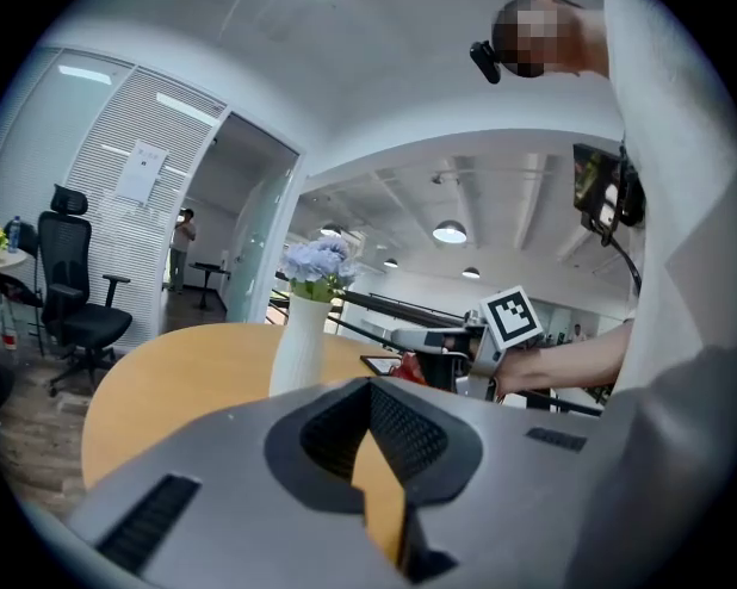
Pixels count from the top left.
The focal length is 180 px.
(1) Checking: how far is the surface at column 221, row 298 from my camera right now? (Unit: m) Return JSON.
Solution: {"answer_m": 2.91}
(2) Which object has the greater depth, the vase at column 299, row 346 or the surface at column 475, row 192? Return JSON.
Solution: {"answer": "surface at column 475, row 192"}
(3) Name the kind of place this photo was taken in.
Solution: An indoor office space
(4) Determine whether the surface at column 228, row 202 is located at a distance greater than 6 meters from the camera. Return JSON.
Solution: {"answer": false}
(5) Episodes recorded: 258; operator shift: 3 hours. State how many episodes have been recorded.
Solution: 258 episodes have been recorded.
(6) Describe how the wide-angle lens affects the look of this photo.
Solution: The view is strongly curved, with dark rounded corners.
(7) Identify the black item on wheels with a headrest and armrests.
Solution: A swivel chair
